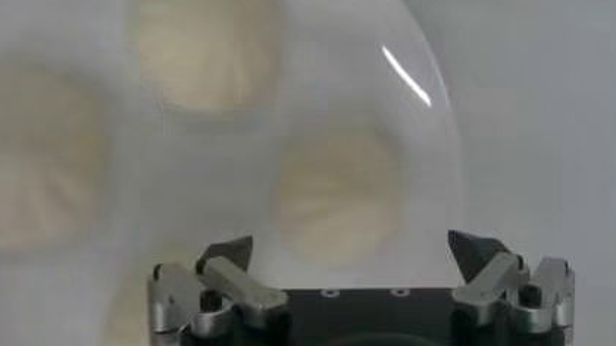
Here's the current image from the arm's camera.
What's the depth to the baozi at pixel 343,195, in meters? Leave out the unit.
0.296

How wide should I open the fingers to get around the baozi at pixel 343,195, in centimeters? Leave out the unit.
7.7

